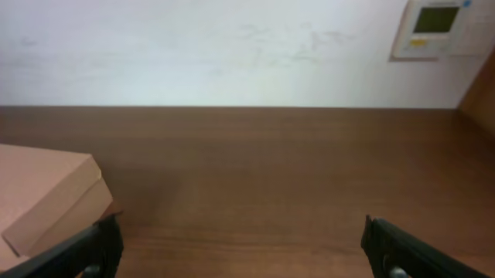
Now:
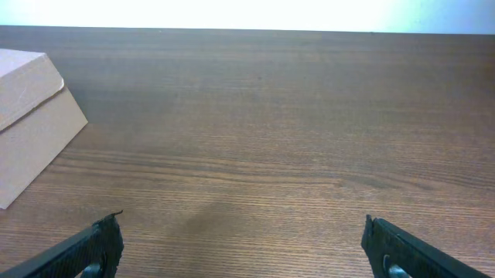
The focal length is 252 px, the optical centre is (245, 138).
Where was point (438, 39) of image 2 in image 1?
[398, 113]
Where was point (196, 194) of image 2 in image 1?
[202, 264]
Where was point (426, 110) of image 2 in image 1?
[385, 182]
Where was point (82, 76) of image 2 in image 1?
[105, 155]
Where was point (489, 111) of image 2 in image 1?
[434, 181]
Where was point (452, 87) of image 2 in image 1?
[406, 160]
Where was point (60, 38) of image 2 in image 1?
[85, 118]
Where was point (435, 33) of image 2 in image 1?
[396, 107]
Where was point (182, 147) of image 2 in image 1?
[190, 221]
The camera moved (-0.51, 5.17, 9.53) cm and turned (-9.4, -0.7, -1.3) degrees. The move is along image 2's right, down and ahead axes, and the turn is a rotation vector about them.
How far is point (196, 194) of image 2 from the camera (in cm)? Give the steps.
Match in image 1: (202, 264)
Lens distortion: small
Corrected for the turn = (202, 264) rotated by (9.4, 0.7, 1.3) degrees = (206, 215)
Shift in y = 215 − 194 = 21 px
Pixels from centre = 215 − 138 = 77 px
Depth = (focal length × move down − pixels from centre × move ahead) / shift = (252 × 5.17 − 77 × 9.53) / 21 = (1302.84 − 733.81) / 21 = 569.03 / 21 = 27.1 cm
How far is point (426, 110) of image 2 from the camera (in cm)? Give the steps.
Match in image 1: (385, 182)
Lens distortion: small
Corrected for the turn = (385, 182) rotated by (9.4, 0.7, 1.3) degrees = (386, 144)
Shift in x = 386 − 426 = -40 px
Pixels from centre = 386 − 245 = 141 px
Depth = (focal length × move right − pixels from centre × move ahead) / shift = (252 × (-0.51) − 141 × 9.53) / (-40) = (-128.52 − 1343.73) / (-40) = -1472.25 / (-40) = 36.8 cm
